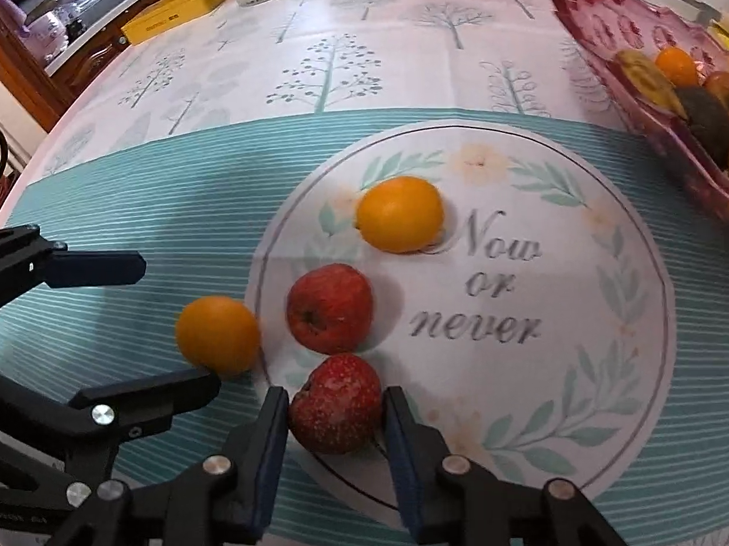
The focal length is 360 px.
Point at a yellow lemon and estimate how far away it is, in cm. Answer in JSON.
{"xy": [399, 215], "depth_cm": 13.4}
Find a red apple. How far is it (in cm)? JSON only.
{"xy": [331, 300], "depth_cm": 11.9}
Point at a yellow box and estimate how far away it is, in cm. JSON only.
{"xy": [164, 19], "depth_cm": 41.2}
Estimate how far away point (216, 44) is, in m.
0.32
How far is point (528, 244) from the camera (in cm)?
14.2
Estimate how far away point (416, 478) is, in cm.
7.3
